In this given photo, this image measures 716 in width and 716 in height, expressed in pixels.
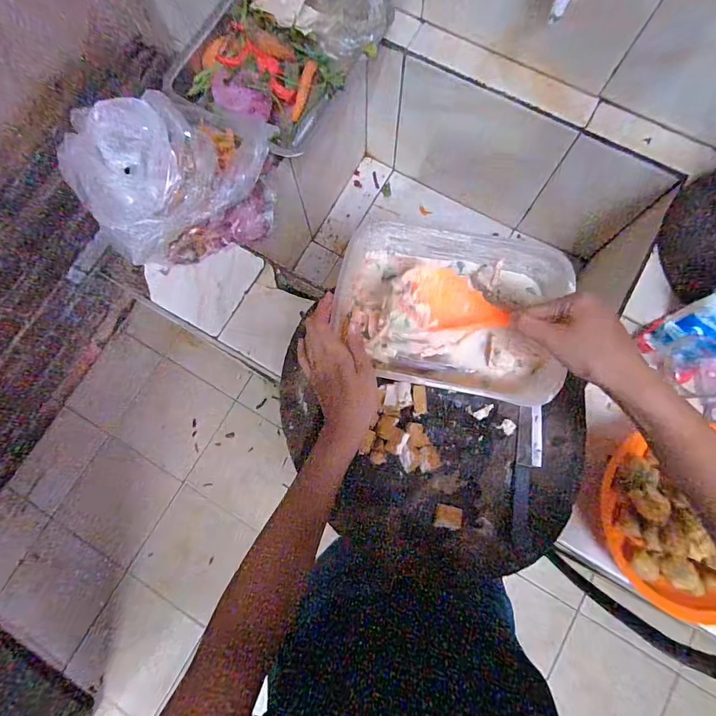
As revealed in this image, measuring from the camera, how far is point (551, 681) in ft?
3.73

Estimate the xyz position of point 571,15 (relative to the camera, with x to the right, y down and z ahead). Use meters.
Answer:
(0.287, -0.461, 0.546)

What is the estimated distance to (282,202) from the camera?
2.187ft

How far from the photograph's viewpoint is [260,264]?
56.2cm

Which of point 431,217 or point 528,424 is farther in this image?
point 431,217

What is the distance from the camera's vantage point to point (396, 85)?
0.70 metres

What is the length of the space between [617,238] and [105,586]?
1.55 m

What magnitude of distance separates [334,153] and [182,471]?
3.360 ft

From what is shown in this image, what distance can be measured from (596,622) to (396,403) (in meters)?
1.18

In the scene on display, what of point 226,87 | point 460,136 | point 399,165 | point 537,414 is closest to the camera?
point 537,414

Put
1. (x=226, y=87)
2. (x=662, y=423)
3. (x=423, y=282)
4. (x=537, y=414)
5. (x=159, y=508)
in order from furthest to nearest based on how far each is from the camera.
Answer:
(x=159, y=508) > (x=226, y=87) > (x=537, y=414) > (x=423, y=282) > (x=662, y=423)

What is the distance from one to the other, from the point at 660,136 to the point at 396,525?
0.63 metres

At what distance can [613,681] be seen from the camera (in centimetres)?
112.8

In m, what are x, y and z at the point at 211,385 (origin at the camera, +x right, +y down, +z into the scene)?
(-0.469, 0.088, 1.298)

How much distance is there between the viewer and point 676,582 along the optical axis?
0.45 meters

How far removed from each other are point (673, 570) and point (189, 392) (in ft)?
4.08

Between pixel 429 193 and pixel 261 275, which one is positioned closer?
pixel 261 275

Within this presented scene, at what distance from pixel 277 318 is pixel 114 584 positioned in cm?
112.6

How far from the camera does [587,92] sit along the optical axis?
23.29 inches

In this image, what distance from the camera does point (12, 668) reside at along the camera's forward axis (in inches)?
22.65

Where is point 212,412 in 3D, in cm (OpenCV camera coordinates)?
(-46.0, 17.4, 128.1)

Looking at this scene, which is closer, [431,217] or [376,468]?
[376,468]

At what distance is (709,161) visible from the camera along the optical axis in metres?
0.55
